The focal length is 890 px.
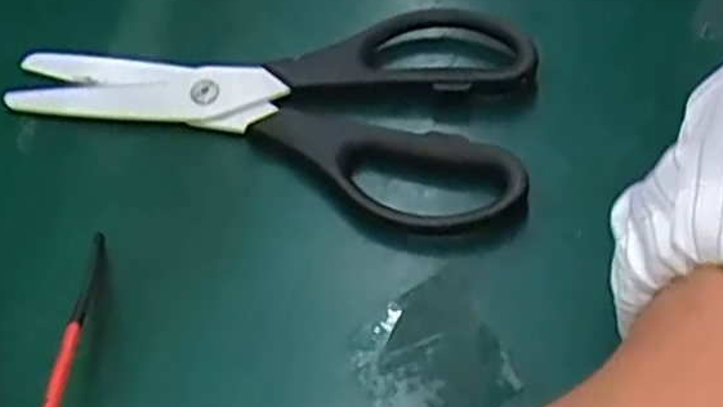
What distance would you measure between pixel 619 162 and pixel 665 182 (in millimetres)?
134

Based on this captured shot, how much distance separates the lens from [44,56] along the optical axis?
337 millimetres

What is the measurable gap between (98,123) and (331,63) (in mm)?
88

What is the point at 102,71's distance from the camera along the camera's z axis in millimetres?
333

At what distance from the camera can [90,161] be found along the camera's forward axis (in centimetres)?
32.2

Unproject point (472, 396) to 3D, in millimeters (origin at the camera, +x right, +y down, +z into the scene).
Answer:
(34, 58, 268)

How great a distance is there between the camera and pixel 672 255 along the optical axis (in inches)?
7.13

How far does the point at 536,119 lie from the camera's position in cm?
32.3

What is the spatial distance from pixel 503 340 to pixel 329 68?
117 millimetres

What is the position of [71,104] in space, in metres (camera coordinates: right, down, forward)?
(-0.106, -0.036, 0.328)

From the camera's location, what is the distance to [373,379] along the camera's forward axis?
0.897 feet

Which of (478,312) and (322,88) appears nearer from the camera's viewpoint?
(478,312)

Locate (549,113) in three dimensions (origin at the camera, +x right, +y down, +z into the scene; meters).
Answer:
(0.069, -0.033, 0.323)

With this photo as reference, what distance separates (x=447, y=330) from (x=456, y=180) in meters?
0.056

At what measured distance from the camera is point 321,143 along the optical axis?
0.304m

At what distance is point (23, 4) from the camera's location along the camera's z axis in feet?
1.166

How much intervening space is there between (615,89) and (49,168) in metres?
0.204

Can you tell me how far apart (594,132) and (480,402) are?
0.369 ft

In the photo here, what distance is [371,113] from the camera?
0.327m

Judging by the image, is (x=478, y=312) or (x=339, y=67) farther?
(x=339, y=67)
